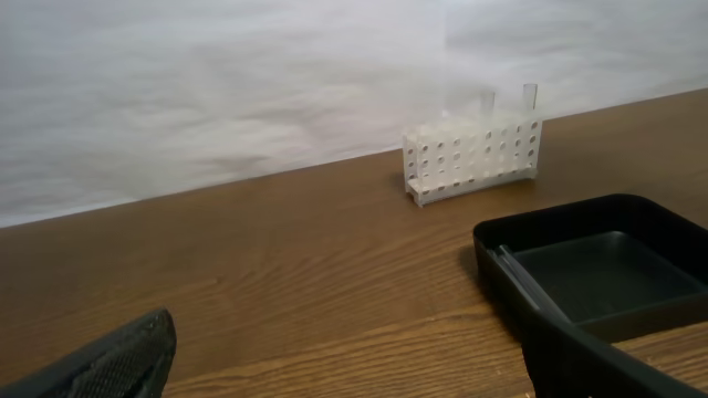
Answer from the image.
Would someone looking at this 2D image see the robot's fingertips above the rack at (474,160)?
No.
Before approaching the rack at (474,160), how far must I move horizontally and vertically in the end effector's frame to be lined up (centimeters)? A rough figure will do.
To center the rack at (474,160) on the tool axis, the gripper moves 14 centimeters right and 9 centimeters down.
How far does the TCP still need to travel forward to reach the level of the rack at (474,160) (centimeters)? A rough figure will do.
In the gripper's forward direction, the gap from the tips to the rack at (474,160) measures 38 centimeters.
